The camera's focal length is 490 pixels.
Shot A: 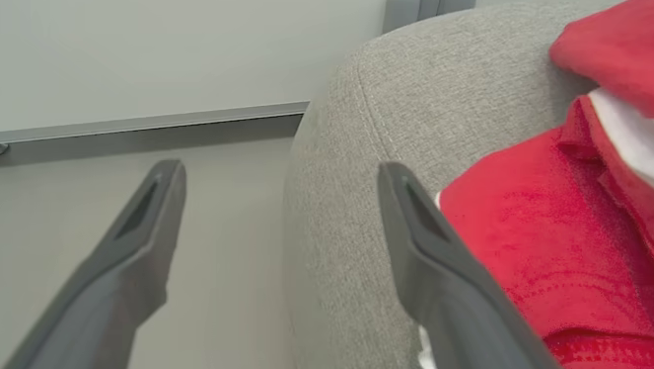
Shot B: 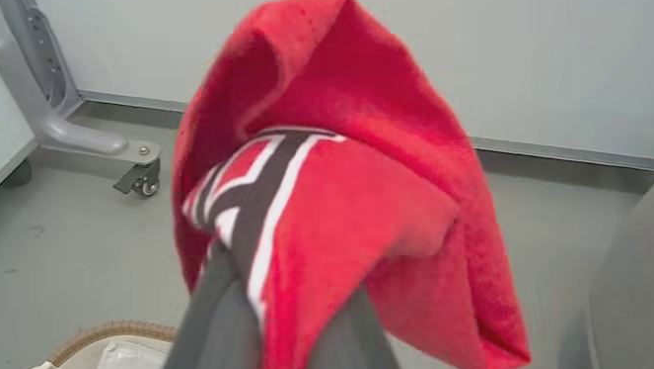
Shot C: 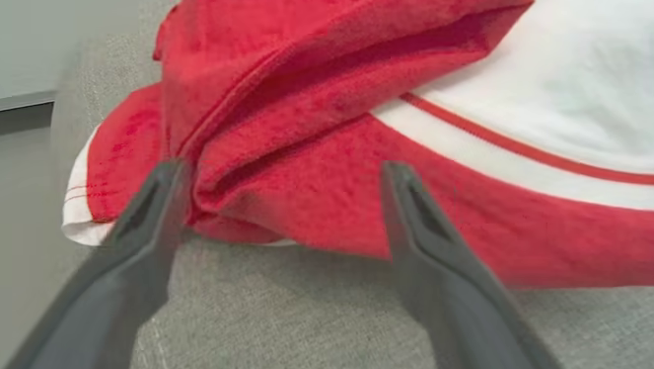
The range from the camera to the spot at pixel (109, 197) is 21.1 cm.
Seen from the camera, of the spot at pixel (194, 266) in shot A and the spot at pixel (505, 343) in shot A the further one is the spot at pixel (194, 266) in shot A.
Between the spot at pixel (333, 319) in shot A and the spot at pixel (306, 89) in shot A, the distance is 43.0 cm.
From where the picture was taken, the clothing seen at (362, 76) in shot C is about 15.2 cm away.
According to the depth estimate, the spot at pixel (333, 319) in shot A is 23.8 cm from the camera.
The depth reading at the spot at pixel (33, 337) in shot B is 56.8 cm.
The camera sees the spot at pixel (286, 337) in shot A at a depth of 50.4 cm.
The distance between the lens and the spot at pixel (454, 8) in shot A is 57.6 cm.
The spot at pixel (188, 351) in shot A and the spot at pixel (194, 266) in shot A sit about 9.8 cm from each other.
